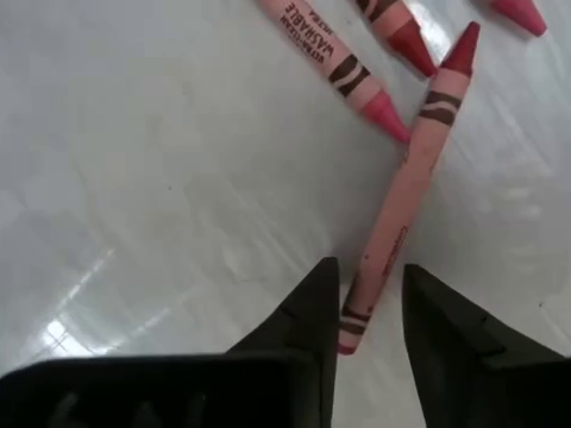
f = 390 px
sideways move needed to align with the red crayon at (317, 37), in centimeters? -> Left: 1.6 cm.
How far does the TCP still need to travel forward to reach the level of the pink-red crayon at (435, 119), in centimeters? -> 0.6 cm.
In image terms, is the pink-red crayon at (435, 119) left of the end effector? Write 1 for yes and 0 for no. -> 0
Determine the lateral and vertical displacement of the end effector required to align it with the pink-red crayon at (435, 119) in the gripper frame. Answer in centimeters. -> Right: 1.5 cm; up: 4.4 cm.
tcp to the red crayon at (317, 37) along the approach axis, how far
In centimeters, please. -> 1.4 cm.
